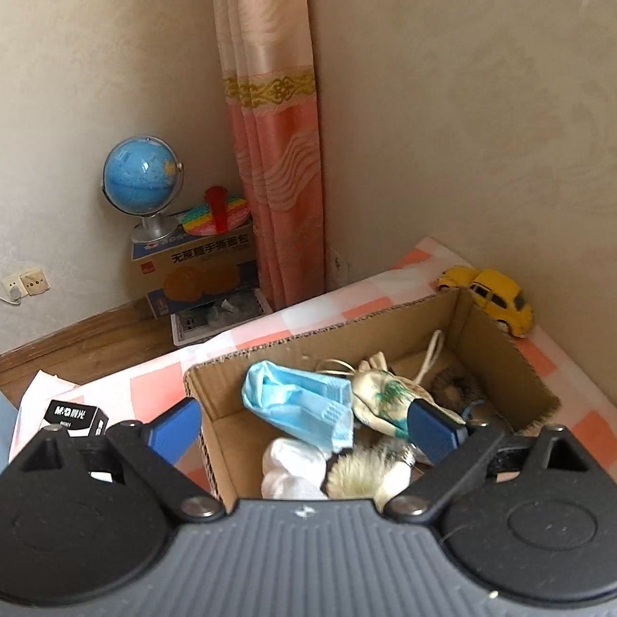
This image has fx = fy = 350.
[request] If the blue face mask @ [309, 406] and the globe were slid sideways until both sat on one line of sight from the camera, which would be hidden behind the other, the globe or the blue face mask? Answer in JSON.
[reply] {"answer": "the globe"}
[request] If you sort the globe and the blue face mask by negative x ascending, which is at index 0, the blue face mask or the globe? Answer in JSON.
[reply] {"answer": "the blue face mask"}
[request] Which side edge of the image, right or left, would the yellow toy car reach first if pushed sideways along the shortest route out? Answer in JSON.
[reply] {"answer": "right"}
[request] A person faces the camera. To push the blue face mask toward the globe, which way should they slide it, their right or left? Answer in JSON.
[reply] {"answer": "right"}
[request] In normalised coordinates running from -1 at the right edge to +1 at the left edge, is the yellow toy car's horizontal coordinate negative or positive? Answer in JSON.
[reply] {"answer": "negative"}
